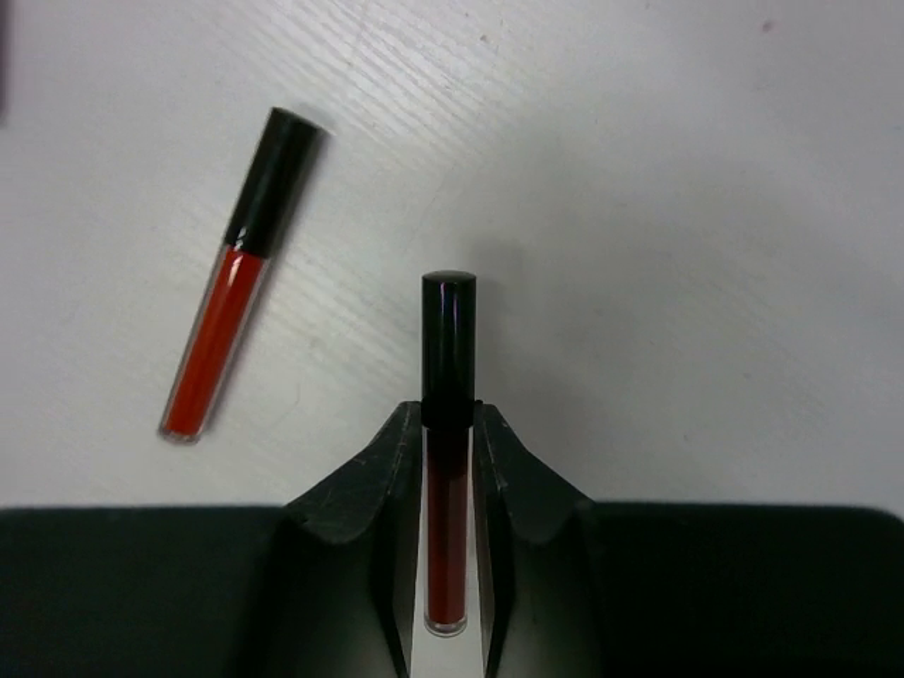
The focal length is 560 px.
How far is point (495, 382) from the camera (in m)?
0.166
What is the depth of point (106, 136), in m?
0.154
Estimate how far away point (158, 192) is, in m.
0.157
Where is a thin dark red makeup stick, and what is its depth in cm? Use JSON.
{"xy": [287, 149], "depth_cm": 14.2}
